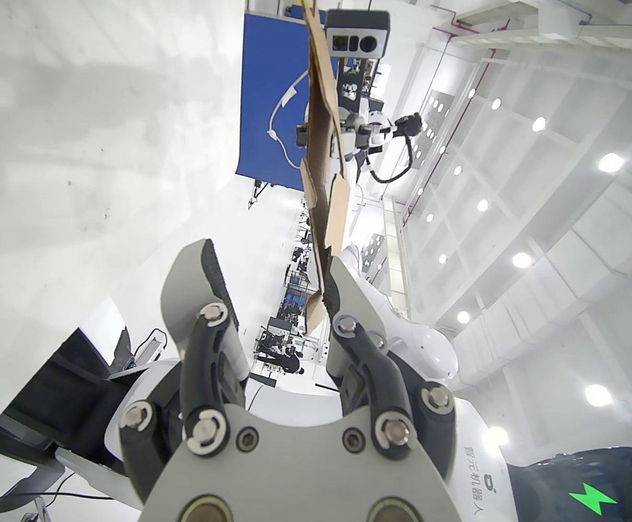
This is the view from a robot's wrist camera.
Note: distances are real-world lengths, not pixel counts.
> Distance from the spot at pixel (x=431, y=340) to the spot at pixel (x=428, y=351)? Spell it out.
Three centimetres.
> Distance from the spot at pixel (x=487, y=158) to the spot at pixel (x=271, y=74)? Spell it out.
Seven hundred thirteen centimetres.
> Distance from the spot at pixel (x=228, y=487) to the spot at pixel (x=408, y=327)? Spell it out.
Fifty-seven centimetres.
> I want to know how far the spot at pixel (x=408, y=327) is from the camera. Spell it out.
Fifty-six centimetres.
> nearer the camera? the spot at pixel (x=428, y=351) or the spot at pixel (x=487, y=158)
The spot at pixel (x=428, y=351).
